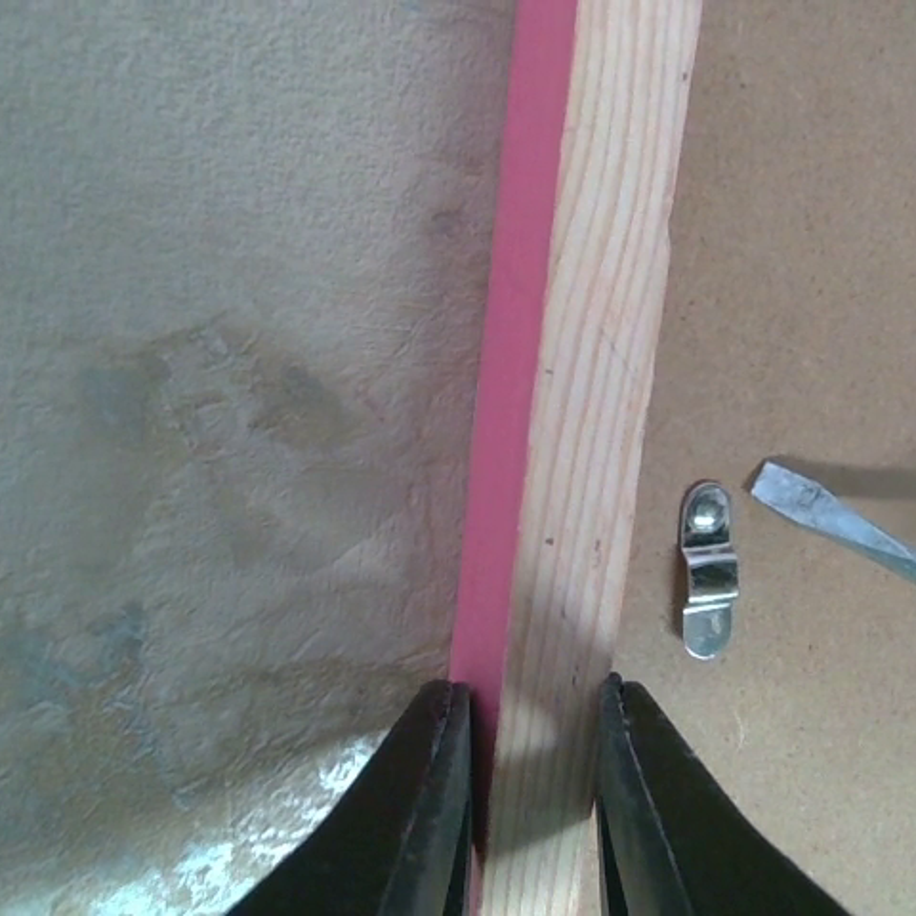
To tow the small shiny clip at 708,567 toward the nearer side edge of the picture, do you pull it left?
no

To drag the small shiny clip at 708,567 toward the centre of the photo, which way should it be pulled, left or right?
left

